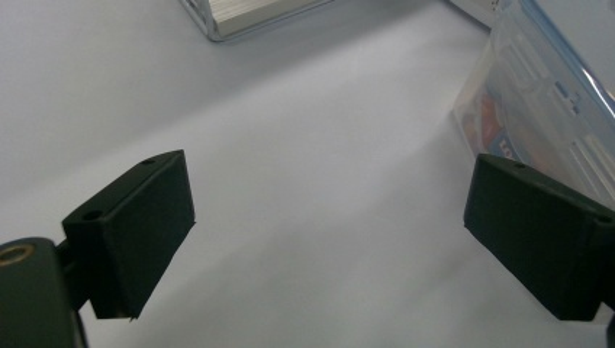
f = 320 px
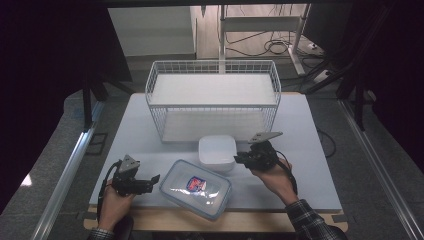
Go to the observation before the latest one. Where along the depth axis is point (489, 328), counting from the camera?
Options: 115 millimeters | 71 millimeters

115 millimeters

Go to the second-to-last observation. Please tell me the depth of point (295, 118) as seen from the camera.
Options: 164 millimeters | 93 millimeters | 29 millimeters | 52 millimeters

164 millimeters

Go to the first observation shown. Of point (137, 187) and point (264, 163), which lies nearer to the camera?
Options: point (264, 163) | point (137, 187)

point (137, 187)

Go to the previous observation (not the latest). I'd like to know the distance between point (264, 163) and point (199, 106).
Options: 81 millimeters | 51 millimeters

51 millimeters

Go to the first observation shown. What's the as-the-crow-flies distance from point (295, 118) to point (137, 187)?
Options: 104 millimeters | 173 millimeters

104 millimeters

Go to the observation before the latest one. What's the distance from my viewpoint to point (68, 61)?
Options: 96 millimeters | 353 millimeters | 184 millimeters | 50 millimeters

184 millimeters

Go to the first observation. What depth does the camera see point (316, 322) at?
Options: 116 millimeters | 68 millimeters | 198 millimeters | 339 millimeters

116 millimeters

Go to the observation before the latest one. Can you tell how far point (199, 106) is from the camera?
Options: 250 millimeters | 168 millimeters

168 millimeters

